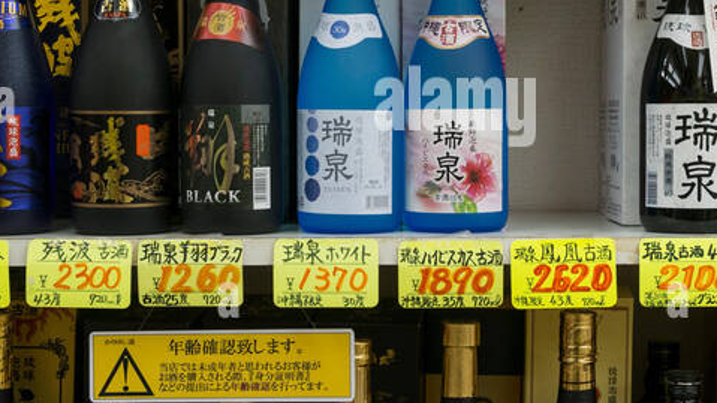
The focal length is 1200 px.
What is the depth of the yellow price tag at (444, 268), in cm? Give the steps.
Endpoints: (397, 272), (504, 272)
Real size ≈ 10.5 cm
Size in pixels = 504 − 397 = 107 px
Distance = focal length × real size ÷ size in pixels = 1200 × 10.5 ÷ 107 = 117.8 cm
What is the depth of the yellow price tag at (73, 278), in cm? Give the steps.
Endpoints: (25, 271), (131, 274)
Real size ≈ 10.3 cm
Size in pixels = √((131 − 25)² + (274 − 271)²) = 106 px
Distance = focal length × real size ÷ size in pixels = 1200 × 10.3 ÷ 106 = 116.6 cm
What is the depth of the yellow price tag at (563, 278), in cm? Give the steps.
Endpoints: (510, 274), (615, 273)
Real size ≈ 10.4 cm
Size in pixels = √((615 − 510)² + (274 − 273)²) = 105 px
Distance = focal length × real size ÷ size in pixels = 1200 × 10.4 ÷ 105 = 118.9 cm
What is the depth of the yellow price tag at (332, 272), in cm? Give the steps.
Endpoints: (273, 272), (378, 272)
Real size ≈ 10.3 cm
Size in pixels = 378 − 273 = 105 px
Distance = focal length × real size ÷ size in pixels = 1200 × 10.3 ÷ 105 = 117.7 cm
